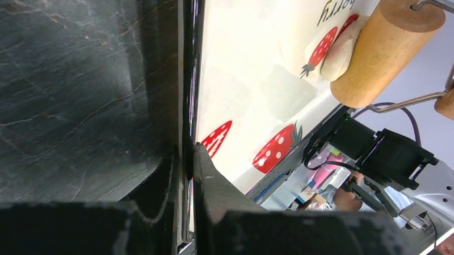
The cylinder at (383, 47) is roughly 4.2 cm across.
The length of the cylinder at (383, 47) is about 9.1 cm.
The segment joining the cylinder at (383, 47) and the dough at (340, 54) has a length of 2.9 cm.
